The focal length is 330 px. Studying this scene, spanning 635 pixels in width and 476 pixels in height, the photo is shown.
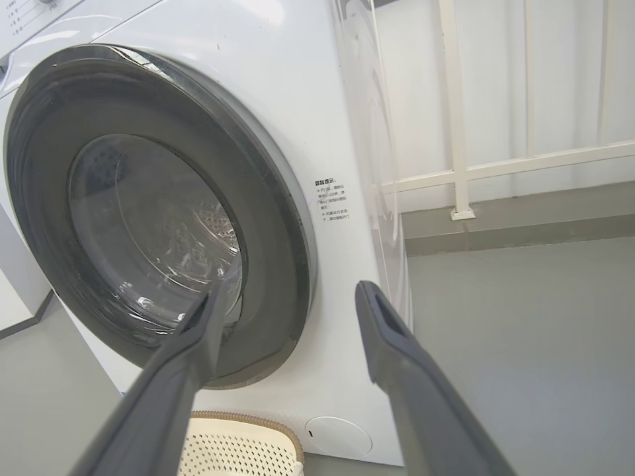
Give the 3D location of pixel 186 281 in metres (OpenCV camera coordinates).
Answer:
(-0.220, 0.074, 0.524)

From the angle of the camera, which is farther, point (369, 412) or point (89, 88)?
point (369, 412)

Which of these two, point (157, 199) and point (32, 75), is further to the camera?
point (157, 199)

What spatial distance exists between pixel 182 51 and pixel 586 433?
0.76 m

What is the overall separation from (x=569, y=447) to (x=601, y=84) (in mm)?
945

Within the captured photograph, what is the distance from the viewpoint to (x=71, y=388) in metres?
0.87

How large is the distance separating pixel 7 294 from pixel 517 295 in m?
1.94

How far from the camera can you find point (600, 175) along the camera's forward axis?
42.72 inches

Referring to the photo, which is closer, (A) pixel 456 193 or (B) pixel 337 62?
(B) pixel 337 62

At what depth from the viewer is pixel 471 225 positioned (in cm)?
109.7

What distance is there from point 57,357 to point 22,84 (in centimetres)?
111.1

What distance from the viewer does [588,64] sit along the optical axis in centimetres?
93.6

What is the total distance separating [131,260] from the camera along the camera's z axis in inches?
20.36

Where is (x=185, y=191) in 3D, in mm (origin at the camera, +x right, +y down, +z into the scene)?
(-187, -66, 442)

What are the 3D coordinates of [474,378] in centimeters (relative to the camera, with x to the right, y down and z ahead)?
(30.2, 27.4, 66.5)

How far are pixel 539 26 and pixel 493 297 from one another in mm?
741

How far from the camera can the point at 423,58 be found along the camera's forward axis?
0.99m

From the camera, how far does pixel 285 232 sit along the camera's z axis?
32.6 centimetres

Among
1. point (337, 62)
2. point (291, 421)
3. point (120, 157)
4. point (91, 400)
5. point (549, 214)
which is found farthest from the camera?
point (549, 214)

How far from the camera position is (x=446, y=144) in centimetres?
108.5

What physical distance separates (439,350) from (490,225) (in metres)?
0.51

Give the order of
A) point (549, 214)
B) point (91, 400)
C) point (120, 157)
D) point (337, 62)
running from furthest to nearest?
point (549, 214) → point (91, 400) → point (120, 157) → point (337, 62)

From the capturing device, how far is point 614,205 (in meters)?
1.01
